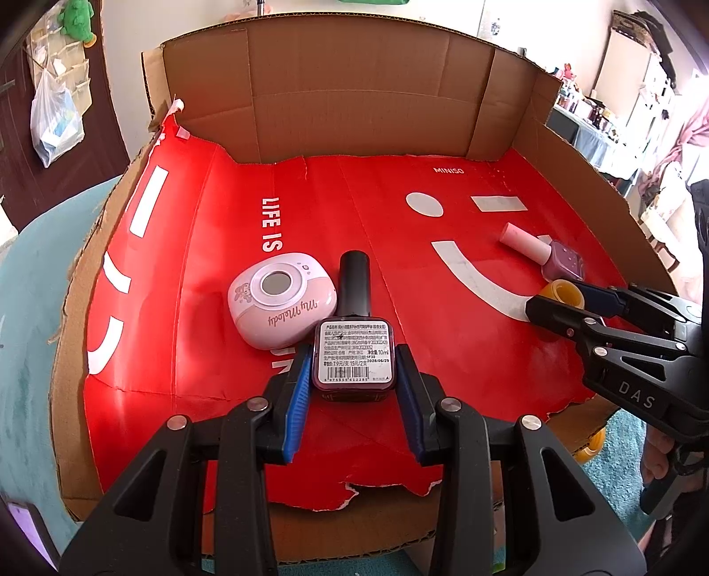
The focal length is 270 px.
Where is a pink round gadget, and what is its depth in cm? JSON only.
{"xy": [284, 294], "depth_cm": 12.0}
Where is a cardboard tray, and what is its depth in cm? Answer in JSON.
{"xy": [279, 87], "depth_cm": 17.1}
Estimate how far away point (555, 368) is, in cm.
13.2
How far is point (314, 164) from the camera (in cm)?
22.6
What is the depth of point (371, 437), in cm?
10.7
